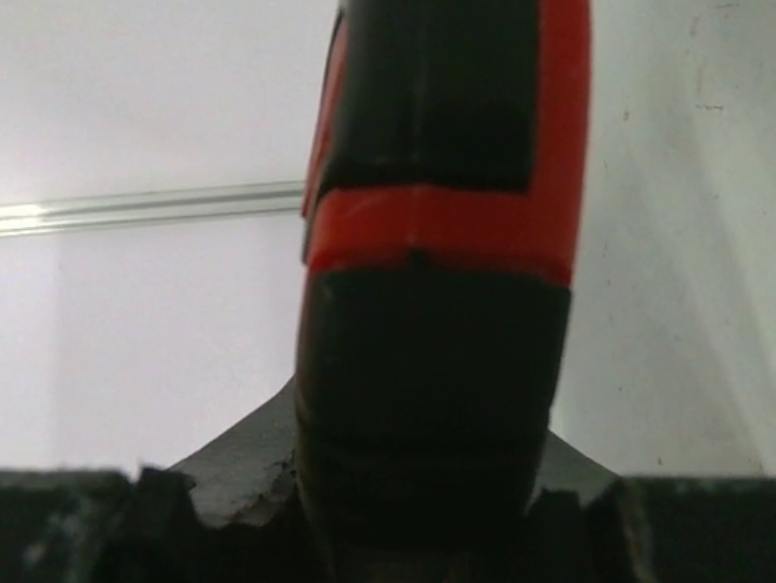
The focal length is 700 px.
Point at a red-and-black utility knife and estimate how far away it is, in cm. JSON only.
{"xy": [440, 211], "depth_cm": 4.7}
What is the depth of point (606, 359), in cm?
30.7
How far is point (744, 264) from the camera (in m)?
0.199
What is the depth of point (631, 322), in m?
0.278
